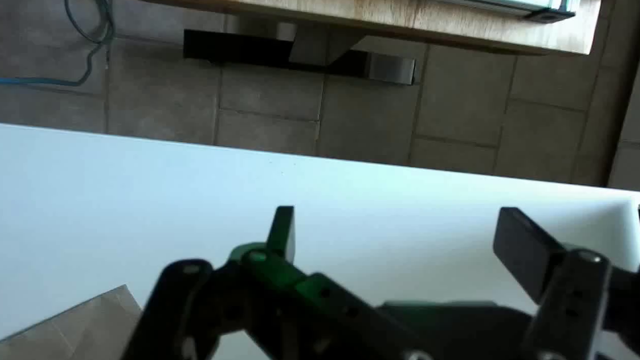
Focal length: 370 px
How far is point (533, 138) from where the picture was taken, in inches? 52.6 inches.
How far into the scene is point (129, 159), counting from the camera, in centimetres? 42.2 centimetres.
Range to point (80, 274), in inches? 17.2 inches.
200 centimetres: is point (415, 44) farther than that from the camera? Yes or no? No.
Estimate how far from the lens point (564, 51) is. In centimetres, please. 47.6 centimetres.
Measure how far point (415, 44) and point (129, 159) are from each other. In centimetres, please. 103.3 centimetres.
